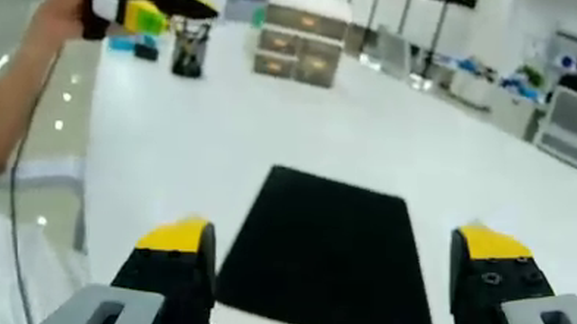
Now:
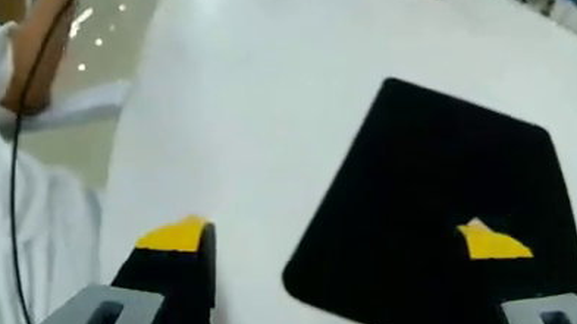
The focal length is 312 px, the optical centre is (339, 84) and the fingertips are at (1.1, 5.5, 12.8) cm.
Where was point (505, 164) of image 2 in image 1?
[364, 228]
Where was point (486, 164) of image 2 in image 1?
[349, 228]
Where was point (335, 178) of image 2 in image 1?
[238, 236]
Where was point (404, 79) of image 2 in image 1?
[288, 166]
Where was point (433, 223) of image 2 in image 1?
[327, 261]
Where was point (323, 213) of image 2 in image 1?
[235, 255]
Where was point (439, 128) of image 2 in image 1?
[313, 203]
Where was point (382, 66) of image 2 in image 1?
[272, 156]
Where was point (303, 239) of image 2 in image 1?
[223, 267]
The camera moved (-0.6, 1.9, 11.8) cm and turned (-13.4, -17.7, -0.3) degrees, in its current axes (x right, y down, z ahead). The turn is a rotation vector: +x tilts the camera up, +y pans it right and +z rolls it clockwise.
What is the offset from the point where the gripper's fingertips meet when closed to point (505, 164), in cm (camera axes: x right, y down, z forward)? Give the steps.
Same point in image 1: (364, 228)
Lens distortion: too large to triangulate
Estimated depth ≈ 24.0 cm
Right of the camera ≈ 14.7 cm
Down from the camera ≈ 7.1 cm
Offset = (right, down, depth) - fingertips = (14.7, 7.1, 24.0) - (1.1, 5.5, 12.8) = (13.6, 1.6, 11.2) cm
Would the fingertips close on that exact spot? no
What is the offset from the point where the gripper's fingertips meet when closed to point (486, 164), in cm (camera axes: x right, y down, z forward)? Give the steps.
Same point in image 1: (349, 228)
Lens distortion: too large to triangulate
Estimated depth ≈ 23.7 cm
Right of the camera ≈ 12.5 cm
Down from the camera ≈ 6.8 cm
Offset = (right, down, depth) - fingertips = (12.5, 6.8, 23.7) - (1.1, 5.5, 12.8) = (11.4, 1.3, 10.9) cm
Would the fingertips close on that exact spot? no
